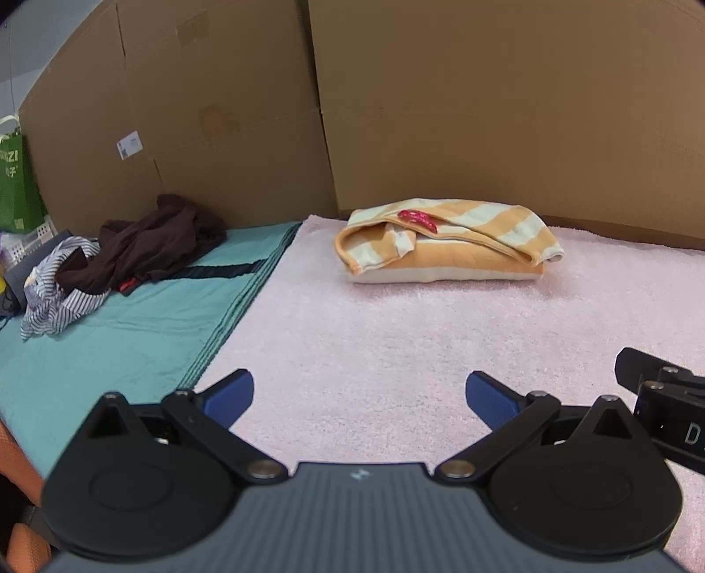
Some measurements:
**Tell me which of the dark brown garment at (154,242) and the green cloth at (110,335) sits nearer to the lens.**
The green cloth

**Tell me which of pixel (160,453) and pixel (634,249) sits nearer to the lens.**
Pixel (160,453)

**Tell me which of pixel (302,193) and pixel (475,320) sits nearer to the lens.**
Pixel (475,320)

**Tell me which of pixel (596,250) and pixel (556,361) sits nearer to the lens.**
Pixel (556,361)

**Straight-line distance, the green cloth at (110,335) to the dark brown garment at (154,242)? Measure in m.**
0.162 meters

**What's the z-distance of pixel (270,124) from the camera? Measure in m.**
0.403 meters

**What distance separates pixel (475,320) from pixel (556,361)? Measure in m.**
0.080 meters

